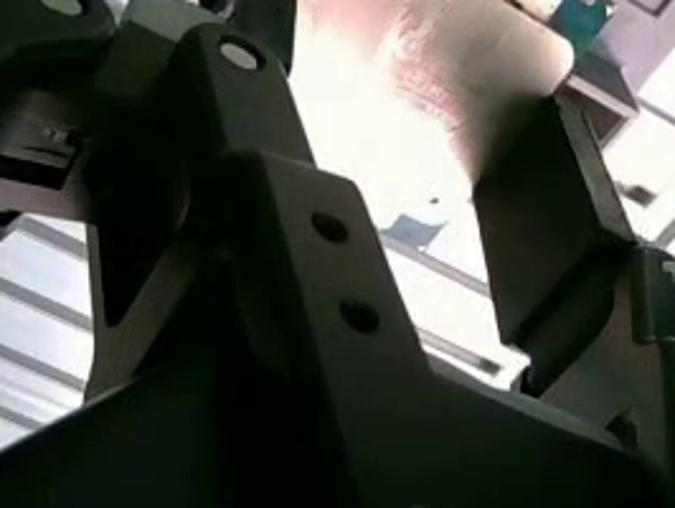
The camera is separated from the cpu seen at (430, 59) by 15 centimetres.
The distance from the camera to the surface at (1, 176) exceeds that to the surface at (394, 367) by 3 centimetres.
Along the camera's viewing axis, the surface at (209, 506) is 7 centimetres out.
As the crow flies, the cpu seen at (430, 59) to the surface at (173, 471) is 9 centimetres.
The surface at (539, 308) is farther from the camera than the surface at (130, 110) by 3 centimetres.
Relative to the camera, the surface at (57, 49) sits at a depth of 11 centimetres.
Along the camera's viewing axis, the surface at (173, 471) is 7 centimetres out.
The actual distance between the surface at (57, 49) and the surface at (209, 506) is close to 6 centimetres.
